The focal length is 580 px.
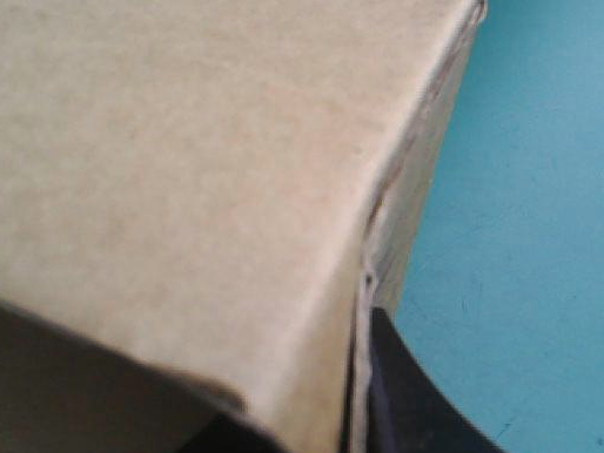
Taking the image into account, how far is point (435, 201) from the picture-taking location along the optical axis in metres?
0.30

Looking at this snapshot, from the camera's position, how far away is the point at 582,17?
386 millimetres

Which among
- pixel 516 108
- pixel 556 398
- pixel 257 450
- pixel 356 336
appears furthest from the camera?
pixel 516 108

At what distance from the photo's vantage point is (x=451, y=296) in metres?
0.27

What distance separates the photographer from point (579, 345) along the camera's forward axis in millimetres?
259

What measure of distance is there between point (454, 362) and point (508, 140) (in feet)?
0.45

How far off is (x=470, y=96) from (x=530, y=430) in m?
0.19

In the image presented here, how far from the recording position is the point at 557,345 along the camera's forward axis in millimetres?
259

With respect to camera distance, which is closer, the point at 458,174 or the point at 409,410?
the point at 409,410

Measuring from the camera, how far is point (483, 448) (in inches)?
2.92

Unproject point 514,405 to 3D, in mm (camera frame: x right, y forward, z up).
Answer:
(89, 245, -75)

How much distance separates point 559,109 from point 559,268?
11.1cm

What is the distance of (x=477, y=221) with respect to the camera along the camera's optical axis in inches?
11.58

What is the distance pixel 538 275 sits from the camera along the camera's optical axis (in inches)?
10.92

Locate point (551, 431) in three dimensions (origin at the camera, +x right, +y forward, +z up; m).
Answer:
(0.103, 0.240, -0.084)

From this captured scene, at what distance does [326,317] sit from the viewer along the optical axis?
9.0 centimetres

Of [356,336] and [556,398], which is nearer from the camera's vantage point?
[356,336]

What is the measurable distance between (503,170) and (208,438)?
0.27m

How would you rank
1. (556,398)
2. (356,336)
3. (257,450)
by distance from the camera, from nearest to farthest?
1. (257,450)
2. (356,336)
3. (556,398)

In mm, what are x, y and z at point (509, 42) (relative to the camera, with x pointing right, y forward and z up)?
(136, 371, 121)

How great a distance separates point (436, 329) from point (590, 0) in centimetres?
28.3

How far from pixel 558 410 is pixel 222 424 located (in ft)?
0.69
